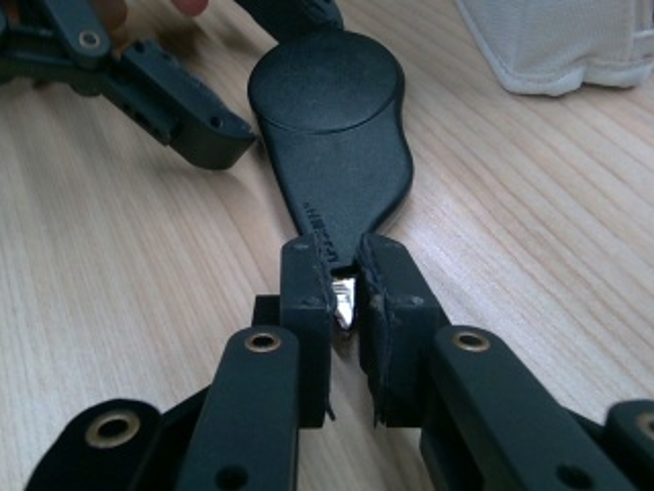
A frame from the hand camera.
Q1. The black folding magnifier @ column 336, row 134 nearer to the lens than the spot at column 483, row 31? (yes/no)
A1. Yes.

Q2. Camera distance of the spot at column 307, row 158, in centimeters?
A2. Depth: 10.5 cm.

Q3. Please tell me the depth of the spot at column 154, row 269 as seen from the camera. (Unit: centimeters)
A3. 12.8 cm.

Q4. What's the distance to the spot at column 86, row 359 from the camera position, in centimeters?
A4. It's about 11.5 cm away.

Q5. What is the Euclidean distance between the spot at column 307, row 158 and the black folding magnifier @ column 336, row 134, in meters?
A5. About 0.010 m apart.

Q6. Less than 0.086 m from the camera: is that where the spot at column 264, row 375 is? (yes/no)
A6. Yes.

